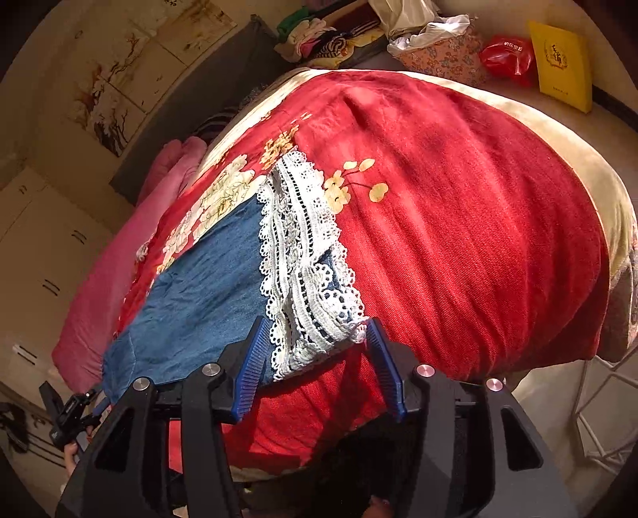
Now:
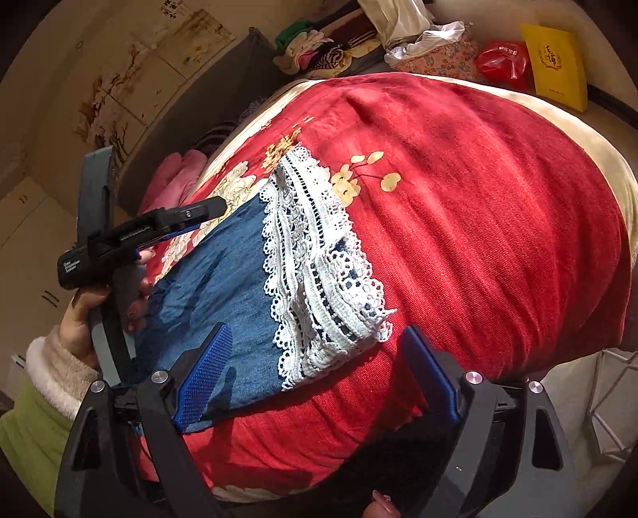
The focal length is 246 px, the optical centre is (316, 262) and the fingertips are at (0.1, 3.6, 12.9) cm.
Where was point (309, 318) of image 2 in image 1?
[295, 321]
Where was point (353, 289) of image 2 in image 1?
[331, 300]
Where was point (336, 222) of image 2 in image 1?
[325, 231]
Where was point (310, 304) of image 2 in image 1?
[296, 309]
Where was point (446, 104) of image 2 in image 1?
[440, 112]
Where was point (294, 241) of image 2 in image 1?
[287, 246]
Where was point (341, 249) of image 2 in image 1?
[326, 259]
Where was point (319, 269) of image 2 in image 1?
[304, 279]
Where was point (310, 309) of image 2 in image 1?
[295, 313]
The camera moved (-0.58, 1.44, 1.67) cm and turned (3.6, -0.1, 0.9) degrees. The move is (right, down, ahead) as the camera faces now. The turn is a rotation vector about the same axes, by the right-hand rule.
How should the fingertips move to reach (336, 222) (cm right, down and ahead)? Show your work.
Same point in image 1: (325, 231)
Lens distortion: small
Without the rotation = (325, 231) rotated by (-3.6, 0.1, -0.9) degrees = (325, 246)
Parallax in y = 246 - 222 = 24 px
Pixels from centre = 246 - 262 = -16 px
Depth = (focal length × move down - pixels from centre × move ahead) / parallax = (246 × 1.44 - (-16) × 1.67) / 24 = (354.24 - (-26.72)) / 24 = 380.96 / 24 = 15.9 cm
Right of the camera = (x - centre x) × depth / focal length = (336 - 316) × 15.9 / 246 = 1.3 cm
Down from the camera = (y - centre y) × depth / focal length = (222 - 262) × 15.9 / 246 = -2.6 cm
Offset = (right, down, depth) - fingertips = (1.3, -2.6, 15.9) - (0.1, 3.6, 12.9) = (1.2, -6.2, 3.0) cm
If I closed now, would that point be between the fingertips? no
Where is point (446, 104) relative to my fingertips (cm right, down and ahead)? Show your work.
Same point in image 1: (440, 112)
Lens distortion: too large to triangulate
Depth by eye ≈ 15.8 cm
Right of the camera ≈ 11.3 cm
Down from the camera ≈ -13.8 cm
Offset = (right, down, depth) - fingertips = (11.3, -13.8, 15.8) - (0.1, 3.6, 12.9) = (11.2, -17.4, 2.9) cm
If I closed now, would that point be between the fingertips? no
